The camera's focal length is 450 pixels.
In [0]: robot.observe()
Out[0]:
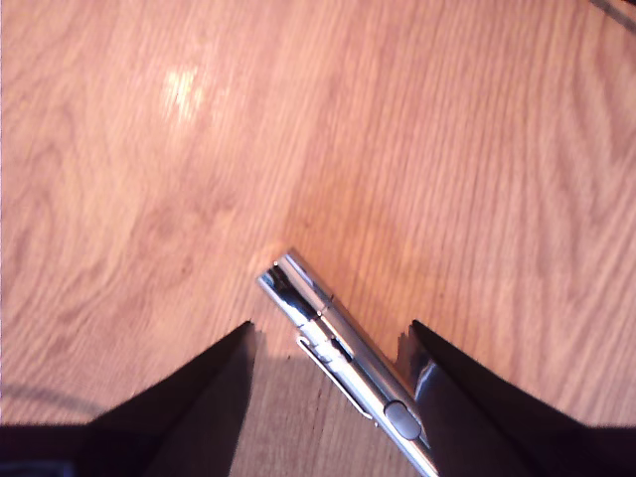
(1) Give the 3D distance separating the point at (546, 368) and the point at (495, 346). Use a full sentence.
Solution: The estimated distance from the point at (495, 346) to the point at (546, 368) is 23 millimetres.
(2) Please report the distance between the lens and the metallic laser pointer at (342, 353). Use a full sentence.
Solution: In camera coordinates, the metallic laser pointer at (342, 353) has a depth of 147 millimetres.
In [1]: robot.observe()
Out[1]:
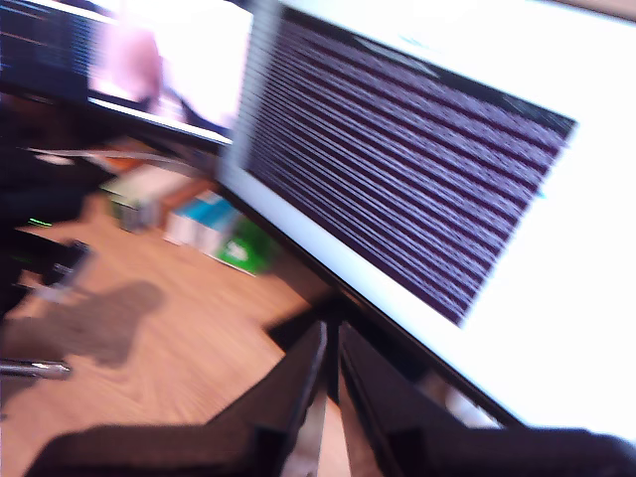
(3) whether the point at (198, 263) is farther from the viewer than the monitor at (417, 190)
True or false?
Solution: true
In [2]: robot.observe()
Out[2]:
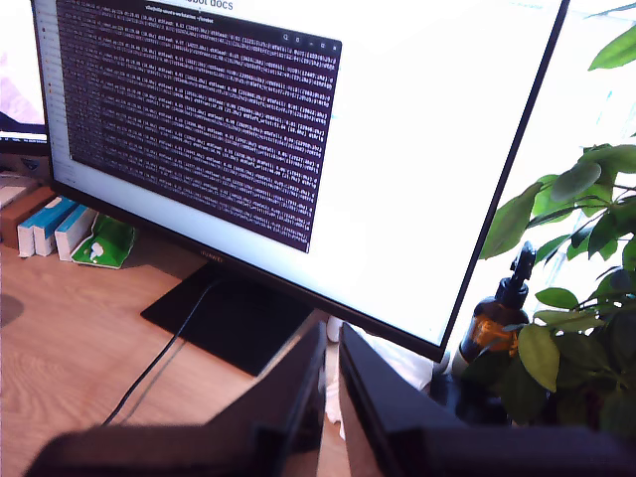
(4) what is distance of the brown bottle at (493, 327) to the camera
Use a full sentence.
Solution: In this image, the depth of the brown bottle at (493, 327) is roughly 493 millimetres.
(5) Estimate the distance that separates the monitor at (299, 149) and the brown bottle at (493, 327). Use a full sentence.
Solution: The Euclidean distance from the monitor at (299, 149) to the brown bottle at (493, 327) measures 283 millimetres.
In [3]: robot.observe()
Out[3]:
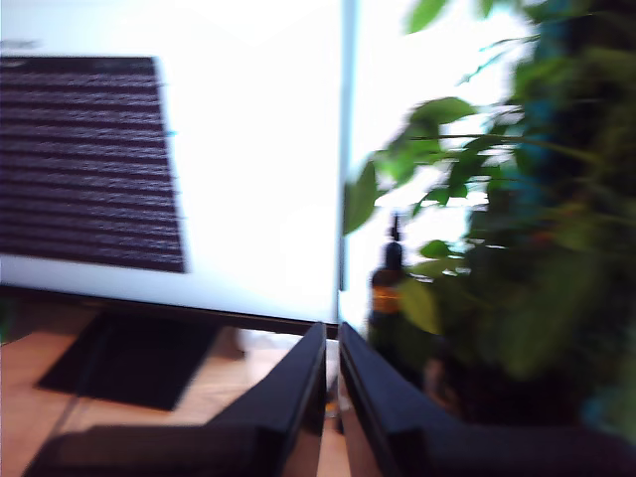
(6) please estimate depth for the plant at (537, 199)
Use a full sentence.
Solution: Measured from the camera, the plant at (537, 199) is 377 millimetres away.
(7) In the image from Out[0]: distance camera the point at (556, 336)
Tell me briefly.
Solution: The scene depth at the point at (556, 336) is 176 millimetres.
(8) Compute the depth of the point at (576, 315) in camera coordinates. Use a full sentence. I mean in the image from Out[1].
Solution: The point at (576, 315) appears at a camera distance of 350 millimetres.
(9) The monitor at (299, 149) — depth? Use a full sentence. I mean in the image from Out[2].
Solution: The camera is separated from the monitor at (299, 149) by 430 millimetres.
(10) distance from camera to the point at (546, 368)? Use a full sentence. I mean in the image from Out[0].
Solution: Seen from the camera, the point at (546, 368) lies at a depth of 176 millimetres.
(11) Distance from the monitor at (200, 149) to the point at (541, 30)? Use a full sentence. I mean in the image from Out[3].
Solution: The actual distance between the point at (541, 30) and the monitor at (200, 149) is close to 321 millimetres.
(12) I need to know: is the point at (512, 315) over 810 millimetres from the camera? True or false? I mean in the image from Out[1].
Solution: false
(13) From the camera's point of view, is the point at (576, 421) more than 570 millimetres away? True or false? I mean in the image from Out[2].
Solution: false
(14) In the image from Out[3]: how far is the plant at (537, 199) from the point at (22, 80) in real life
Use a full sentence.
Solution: A straight line from the point at (22, 80) to the plant at (537, 199) would be 463 millimetres long.
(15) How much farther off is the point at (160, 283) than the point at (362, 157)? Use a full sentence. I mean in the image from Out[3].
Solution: With the point at (362, 157) set to zero depth, the point at (160, 283) sits at 91 millimetres.
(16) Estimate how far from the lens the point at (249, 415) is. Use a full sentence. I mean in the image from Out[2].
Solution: From the lens, the point at (249, 415) is about 81 millimetres away.
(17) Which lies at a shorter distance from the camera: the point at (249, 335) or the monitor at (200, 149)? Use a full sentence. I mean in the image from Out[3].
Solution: Of the point at (249, 335) and the monitor at (200, 149), nearest the camera position is the monitor at (200, 149).
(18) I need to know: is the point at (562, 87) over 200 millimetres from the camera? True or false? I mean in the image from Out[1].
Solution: true
